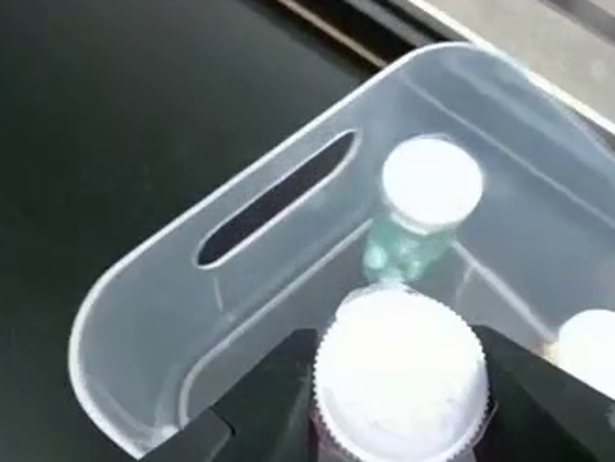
Straight-line range from the fingertips to the white cap @ 400,363: 1 inch.
The gap between the jaw tips and the small bottle @ 430,168 is about 3 inches.
